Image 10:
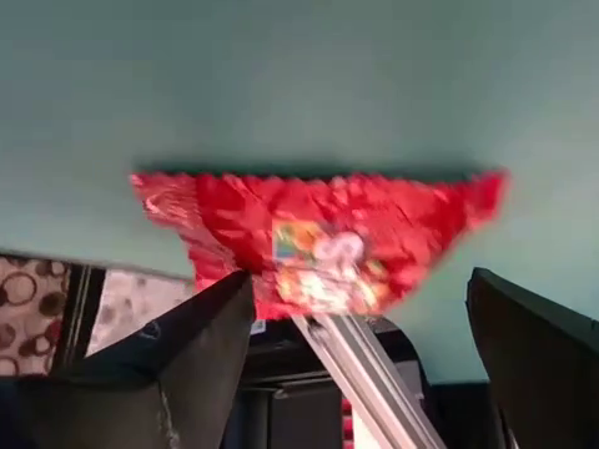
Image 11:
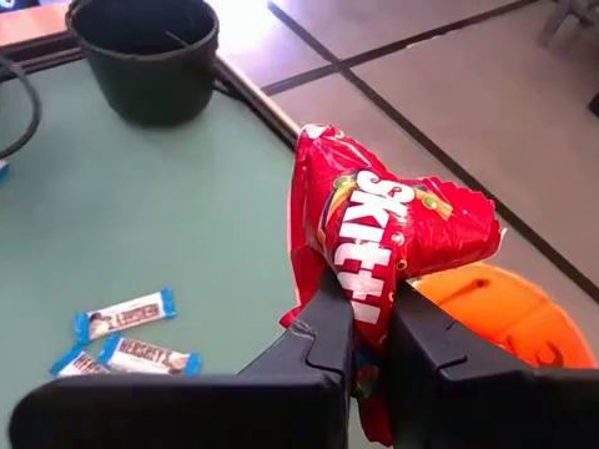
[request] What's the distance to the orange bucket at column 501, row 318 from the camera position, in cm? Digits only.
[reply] 38.0
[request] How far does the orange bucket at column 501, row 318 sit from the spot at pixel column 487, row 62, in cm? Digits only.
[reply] 234.4
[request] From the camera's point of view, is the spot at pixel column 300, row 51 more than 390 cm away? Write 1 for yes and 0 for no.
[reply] 0
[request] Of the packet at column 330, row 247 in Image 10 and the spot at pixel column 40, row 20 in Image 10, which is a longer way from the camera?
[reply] packet at column 330, row 247 in Image 10
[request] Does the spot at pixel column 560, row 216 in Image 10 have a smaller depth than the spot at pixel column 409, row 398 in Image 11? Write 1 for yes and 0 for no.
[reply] 0
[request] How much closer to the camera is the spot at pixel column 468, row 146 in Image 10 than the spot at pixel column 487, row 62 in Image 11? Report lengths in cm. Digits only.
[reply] 219.5
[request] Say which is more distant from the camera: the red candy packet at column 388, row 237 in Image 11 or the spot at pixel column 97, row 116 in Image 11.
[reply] spot at pixel column 97, row 116 in Image 11
